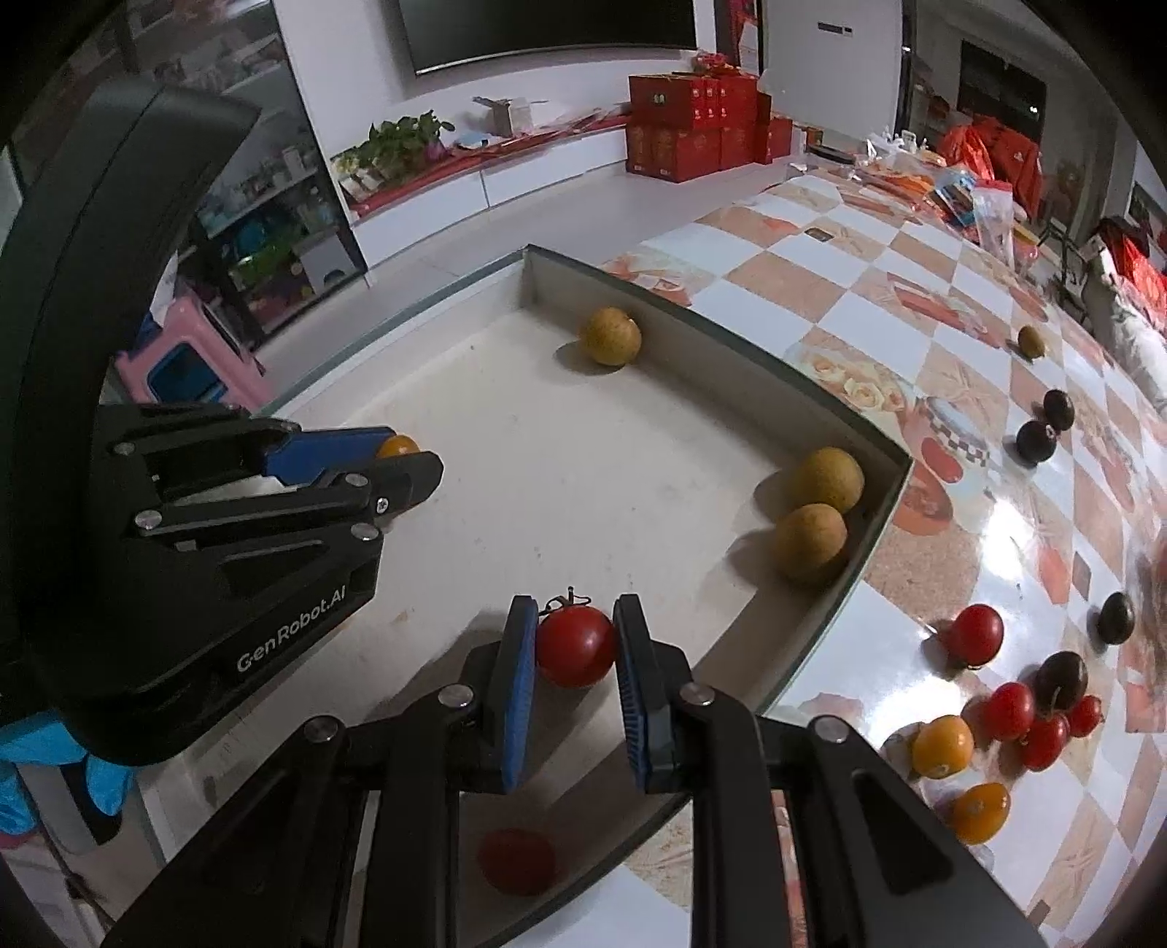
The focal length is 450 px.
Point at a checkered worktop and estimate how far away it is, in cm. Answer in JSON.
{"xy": [840, 322], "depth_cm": 20.9}
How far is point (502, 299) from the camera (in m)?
0.218
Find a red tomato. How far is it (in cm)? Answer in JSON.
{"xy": [575, 644], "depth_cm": 10.5}
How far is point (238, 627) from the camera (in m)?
0.056
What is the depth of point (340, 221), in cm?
114.8
